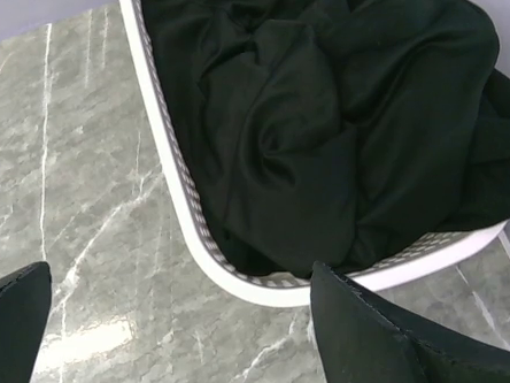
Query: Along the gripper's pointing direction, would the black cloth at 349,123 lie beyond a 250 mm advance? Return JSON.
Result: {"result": false}
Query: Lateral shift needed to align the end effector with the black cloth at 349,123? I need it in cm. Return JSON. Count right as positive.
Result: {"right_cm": 11.3}
